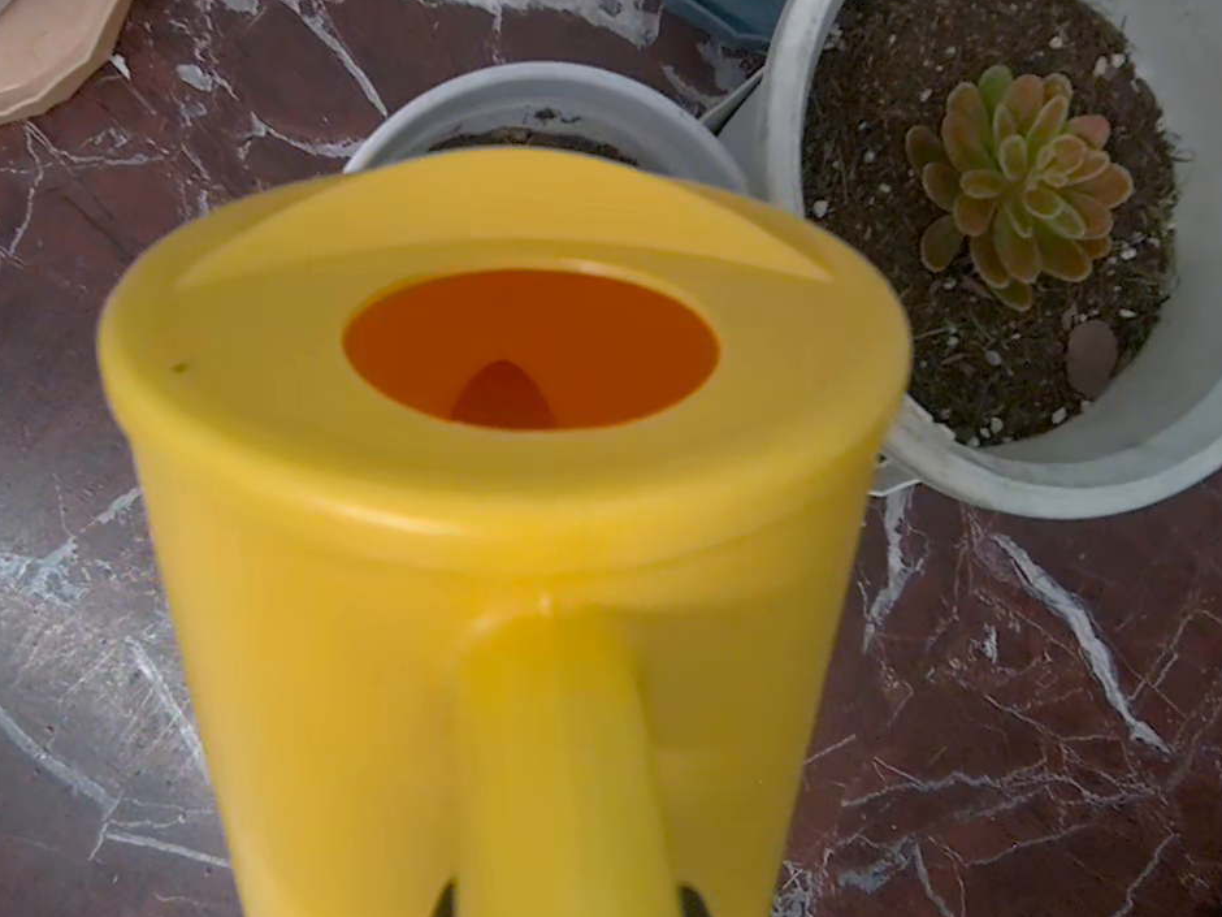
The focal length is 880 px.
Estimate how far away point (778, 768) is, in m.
0.10
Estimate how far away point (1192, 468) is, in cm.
23.1
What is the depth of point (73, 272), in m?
0.32
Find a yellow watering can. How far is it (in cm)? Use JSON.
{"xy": [469, 536], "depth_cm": 7.0}
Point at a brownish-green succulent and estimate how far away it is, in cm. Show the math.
Location: (1015, 168)
Opposite edges: (963, 84), (1058, 279)
Span in the image = sqrt((1058 - 963)^2 + (279 - 84)^2) = 217 px
Real span ≈ 6.0 cm
Distance = focal length * real span / span in the image = 880 * 6.0 / 217 = 24.3 cm
